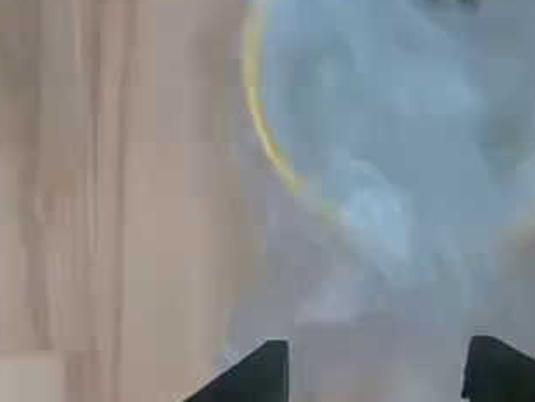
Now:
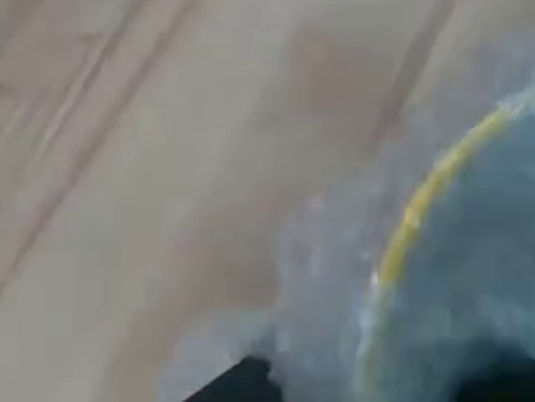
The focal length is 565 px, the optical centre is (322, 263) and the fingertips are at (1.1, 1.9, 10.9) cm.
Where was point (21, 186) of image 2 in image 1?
[93, 244]
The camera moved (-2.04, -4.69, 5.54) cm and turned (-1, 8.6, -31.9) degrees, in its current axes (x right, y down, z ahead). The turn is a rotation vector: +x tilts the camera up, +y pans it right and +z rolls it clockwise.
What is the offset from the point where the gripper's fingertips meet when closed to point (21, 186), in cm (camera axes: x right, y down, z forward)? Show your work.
In image 1: (93, 244)
Lens distortion: small
Corrected for the turn = (93, 244) rotated by (1, -8.6, 31.9) degrees = (43, 82)
Disparity in y = 82 - 186 = -104 px
Pixels from centre = 82 - 263 = -181 px
Depth = (focal length * move down - pixels from centre * move ahead) / disparity = (565 * (-4.69) - (-181) * 5.54) / (-104) = (-2649.85 - (-1002.74)) / (-104) = -1647.11 / (-104) = 15.8 cm
Right of the camera = (x - centre x) * depth / focal length = (21 - 322) * 15.8 / 565 = -8.4 cm
Down from the camera = (y - centre y) * depth / focal length = (186 - 263) * 15.8 / 565 = -2.2 cm
From the fingertips = (right, down, depth) - fingertips = (-8.4, -2.2, 15.8) - (1.1, 1.9, 10.9) = (-9.5, -4.1, 4.9) cm
Between the fingers? no
